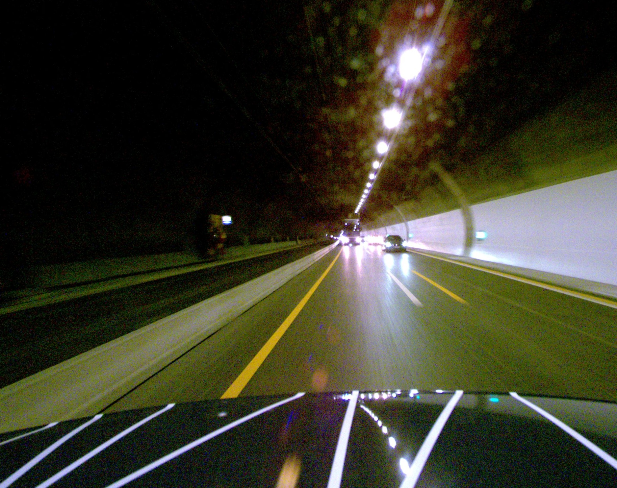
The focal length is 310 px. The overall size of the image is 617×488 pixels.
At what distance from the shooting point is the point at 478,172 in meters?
13.3

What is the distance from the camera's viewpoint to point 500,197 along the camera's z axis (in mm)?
12671

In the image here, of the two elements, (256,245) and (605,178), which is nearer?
(605,178)

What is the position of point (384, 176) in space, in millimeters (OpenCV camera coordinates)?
(7235, -6263, 27857)

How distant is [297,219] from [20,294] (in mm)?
42867

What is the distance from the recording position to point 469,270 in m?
12.1

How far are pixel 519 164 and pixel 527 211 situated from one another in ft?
6.69

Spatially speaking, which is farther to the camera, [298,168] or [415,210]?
[415,210]

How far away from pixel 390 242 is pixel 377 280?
17.0 metres

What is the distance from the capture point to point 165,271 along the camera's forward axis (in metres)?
16.2

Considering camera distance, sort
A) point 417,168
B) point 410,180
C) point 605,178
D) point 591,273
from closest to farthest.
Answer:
point 605,178, point 591,273, point 417,168, point 410,180

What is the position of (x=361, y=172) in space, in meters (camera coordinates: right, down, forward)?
(5.33, -7.07, 29.68)

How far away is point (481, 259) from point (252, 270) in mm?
11976

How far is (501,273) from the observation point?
34.2 ft

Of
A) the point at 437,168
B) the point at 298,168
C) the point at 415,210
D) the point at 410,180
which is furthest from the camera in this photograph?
the point at 415,210

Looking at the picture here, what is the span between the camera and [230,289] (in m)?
10.7

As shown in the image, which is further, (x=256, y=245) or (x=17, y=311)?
(x=256, y=245)

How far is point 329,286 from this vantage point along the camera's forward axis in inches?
399

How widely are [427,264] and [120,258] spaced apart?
13.8 metres

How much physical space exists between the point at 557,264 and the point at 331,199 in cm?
4676

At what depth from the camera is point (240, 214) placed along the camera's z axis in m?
27.1

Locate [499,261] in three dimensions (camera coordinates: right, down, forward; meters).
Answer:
(8.96, 0.85, 13.21)

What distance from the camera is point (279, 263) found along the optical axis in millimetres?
19836
